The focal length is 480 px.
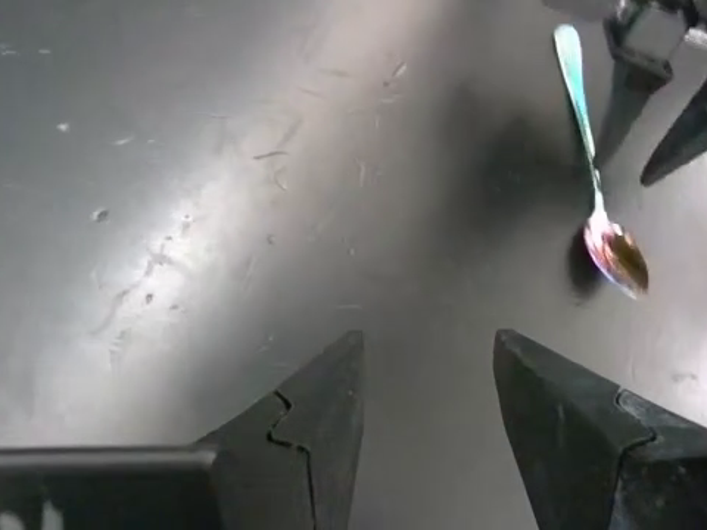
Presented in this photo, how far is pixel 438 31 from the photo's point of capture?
277 mm

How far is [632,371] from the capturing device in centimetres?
26.3

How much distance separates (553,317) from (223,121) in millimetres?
205

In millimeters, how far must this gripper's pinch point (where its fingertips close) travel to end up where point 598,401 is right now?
44

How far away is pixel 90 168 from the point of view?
0.229m

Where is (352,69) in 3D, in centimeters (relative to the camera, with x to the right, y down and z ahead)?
(0.0, -10.7, 26.2)

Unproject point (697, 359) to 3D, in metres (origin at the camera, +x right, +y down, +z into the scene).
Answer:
(0.209, 0.058, 0.273)

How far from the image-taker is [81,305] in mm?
218

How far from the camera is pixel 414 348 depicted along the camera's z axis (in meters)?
0.242

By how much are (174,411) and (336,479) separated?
0.164 meters

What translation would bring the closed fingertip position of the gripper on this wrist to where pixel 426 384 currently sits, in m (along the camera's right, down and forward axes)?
(0.019, 0.041, 0.131)

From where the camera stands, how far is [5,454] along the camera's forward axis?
0.121ft

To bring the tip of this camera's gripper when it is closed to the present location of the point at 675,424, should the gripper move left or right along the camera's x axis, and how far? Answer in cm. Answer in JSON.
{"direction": "right", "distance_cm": 2.5}

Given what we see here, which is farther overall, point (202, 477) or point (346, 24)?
point (346, 24)

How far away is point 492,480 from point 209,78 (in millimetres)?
249

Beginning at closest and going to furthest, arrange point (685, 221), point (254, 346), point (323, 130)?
point (254, 346) < point (323, 130) < point (685, 221)

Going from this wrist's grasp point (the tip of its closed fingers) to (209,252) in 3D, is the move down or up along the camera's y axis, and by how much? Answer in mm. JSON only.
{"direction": "up", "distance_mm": 26}

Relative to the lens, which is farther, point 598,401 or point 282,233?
point 282,233

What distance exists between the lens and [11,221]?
219 mm

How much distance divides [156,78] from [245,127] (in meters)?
0.048

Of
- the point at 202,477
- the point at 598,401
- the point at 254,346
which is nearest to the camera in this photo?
the point at 202,477

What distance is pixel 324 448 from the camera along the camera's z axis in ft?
0.216

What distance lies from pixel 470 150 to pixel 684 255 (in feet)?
0.507

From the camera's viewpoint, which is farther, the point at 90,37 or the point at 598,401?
the point at 90,37

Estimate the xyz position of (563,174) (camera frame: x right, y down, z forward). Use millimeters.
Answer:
(126, -54, 277)

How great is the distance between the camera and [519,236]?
0.265 metres
